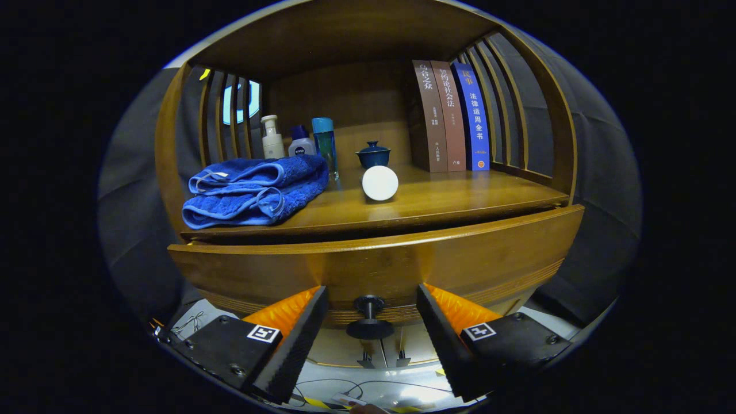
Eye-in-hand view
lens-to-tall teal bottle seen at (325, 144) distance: 32.5 centimeters
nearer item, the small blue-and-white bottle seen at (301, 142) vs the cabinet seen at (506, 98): The cabinet
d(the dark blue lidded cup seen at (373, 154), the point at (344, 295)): 29.7 centimeters
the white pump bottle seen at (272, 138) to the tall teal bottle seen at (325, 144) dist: 12.1 centimeters
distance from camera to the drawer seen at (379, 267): 12.3 centimeters
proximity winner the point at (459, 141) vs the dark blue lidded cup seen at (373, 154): The point at (459, 141)
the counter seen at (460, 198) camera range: 17.8 centimeters
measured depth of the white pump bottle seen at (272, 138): 32.0 centimeters
